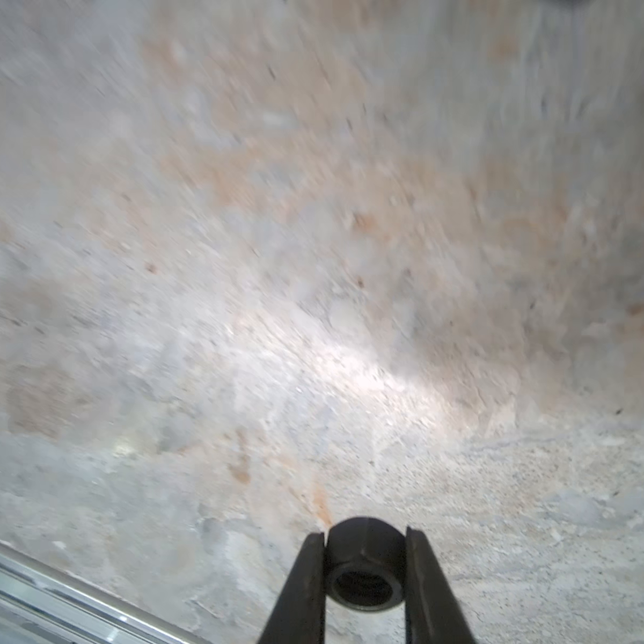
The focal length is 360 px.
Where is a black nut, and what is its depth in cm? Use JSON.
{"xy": [364, 542], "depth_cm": 8.9}
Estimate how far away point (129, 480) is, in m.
0.19
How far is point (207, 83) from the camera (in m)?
0.12
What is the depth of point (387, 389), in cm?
14.4
